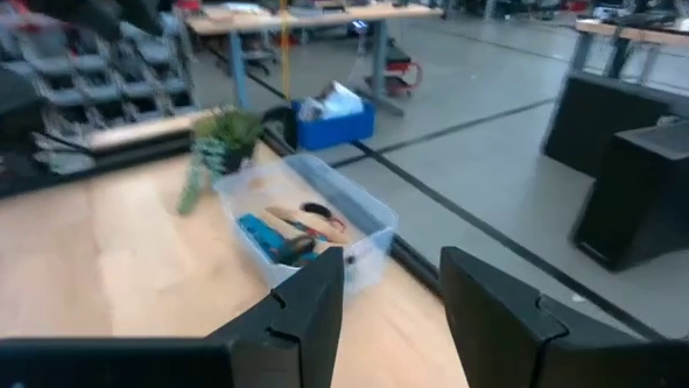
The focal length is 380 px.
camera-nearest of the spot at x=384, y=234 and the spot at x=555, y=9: The spot at x=384, y=234.
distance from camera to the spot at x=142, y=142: 68 cm.
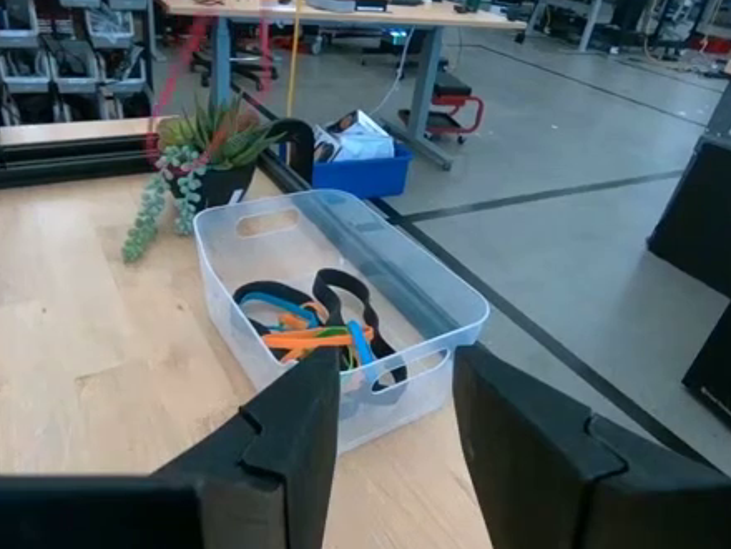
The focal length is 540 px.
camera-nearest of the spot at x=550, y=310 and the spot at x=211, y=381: The spot at x=211, y=381.
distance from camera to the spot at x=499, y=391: 8 cm.
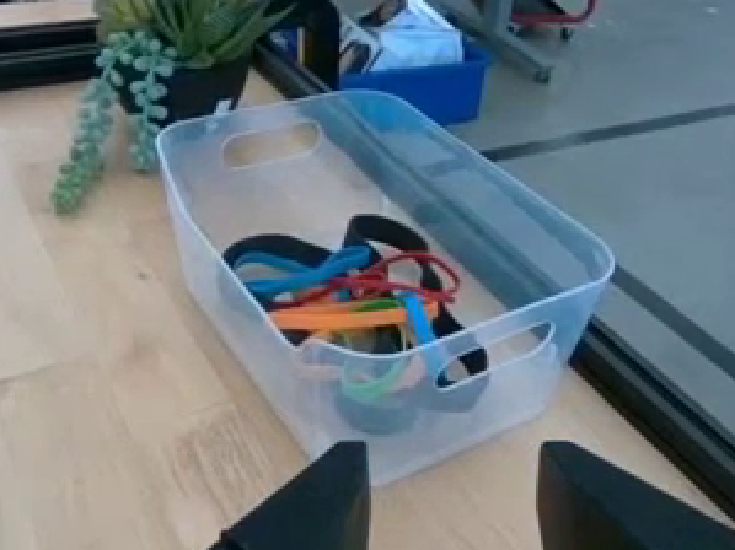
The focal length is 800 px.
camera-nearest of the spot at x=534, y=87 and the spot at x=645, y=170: The spot at x=645, y=170.
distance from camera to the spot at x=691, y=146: 254 cm.
